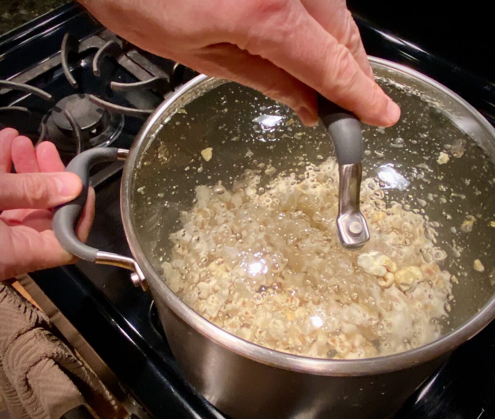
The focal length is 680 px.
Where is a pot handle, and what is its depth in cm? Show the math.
Pixel: (76, 210)
Opposite edges: (81, 154), (98, 262)
Size in pixels = sqrt((98 - 81)^2 + (262 - 154)^2) = 109 px
Real size: about 7.3 cm
Depth = focal length * real size / size in pixels = 680 * 7.3 / 109 = 45.5 cm
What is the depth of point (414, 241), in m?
0.47
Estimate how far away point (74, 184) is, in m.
0.45
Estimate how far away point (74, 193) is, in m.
0.45
